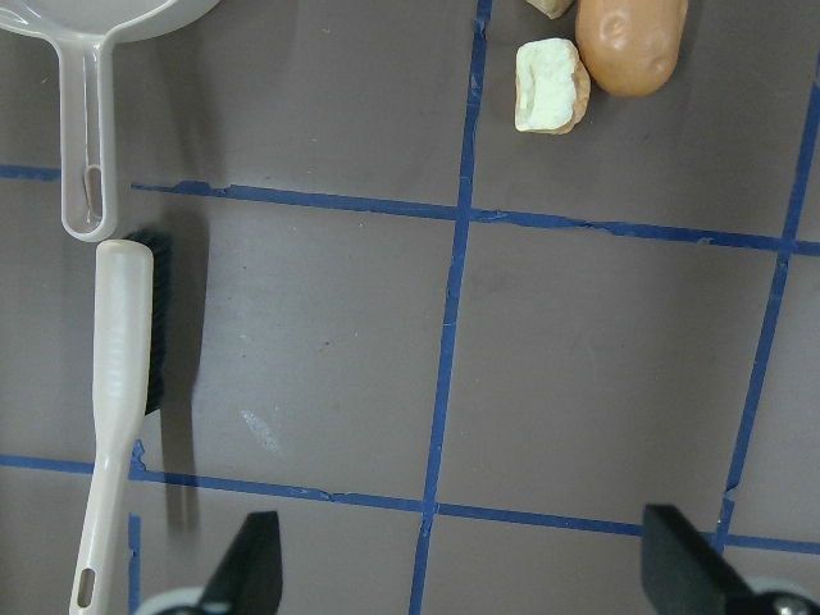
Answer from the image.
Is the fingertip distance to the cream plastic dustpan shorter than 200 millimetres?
No.
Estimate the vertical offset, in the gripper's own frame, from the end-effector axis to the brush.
Estimate: 48 millimetres up.
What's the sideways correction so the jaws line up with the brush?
It comes to 203 millimetres left.
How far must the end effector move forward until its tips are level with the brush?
250 millimetres from the fingertips.
